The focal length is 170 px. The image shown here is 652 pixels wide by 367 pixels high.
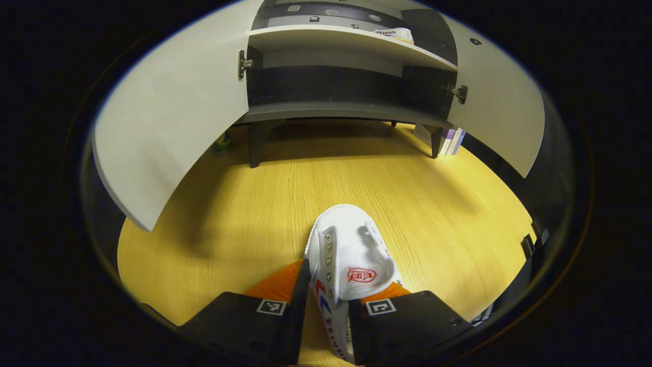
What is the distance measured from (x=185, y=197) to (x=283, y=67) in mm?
471

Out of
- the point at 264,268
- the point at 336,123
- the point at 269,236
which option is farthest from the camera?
the point at 336,123

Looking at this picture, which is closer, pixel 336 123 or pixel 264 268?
pixel 264 268

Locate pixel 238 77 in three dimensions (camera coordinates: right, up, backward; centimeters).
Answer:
(-12.3, 17.4, -15.9)

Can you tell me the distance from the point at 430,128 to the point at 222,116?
43.3cm

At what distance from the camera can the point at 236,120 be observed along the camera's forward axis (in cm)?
18.6

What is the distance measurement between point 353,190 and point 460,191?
10.43 inches

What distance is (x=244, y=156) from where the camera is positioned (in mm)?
350

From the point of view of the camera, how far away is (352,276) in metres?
0.110

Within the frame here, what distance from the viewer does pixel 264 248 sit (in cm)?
18.8

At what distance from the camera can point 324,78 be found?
1.310 feet

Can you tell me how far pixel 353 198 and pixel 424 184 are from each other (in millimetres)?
164

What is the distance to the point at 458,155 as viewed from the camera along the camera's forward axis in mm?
421

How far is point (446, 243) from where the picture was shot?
0.620ft

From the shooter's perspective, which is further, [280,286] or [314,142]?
[314,142]

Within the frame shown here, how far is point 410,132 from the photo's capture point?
505 millimetres

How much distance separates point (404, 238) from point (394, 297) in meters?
0.155

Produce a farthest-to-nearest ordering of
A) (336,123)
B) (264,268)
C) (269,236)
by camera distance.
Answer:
(336,123) > (269,236) > (264,268)

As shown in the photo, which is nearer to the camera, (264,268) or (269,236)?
(264,268)

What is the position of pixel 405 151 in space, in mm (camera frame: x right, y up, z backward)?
(222, 105, -397)

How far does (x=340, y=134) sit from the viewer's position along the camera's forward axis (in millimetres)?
445

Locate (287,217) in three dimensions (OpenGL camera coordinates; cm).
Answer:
(-5.4, -5.5, -23.0)

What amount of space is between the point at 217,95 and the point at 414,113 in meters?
0.355
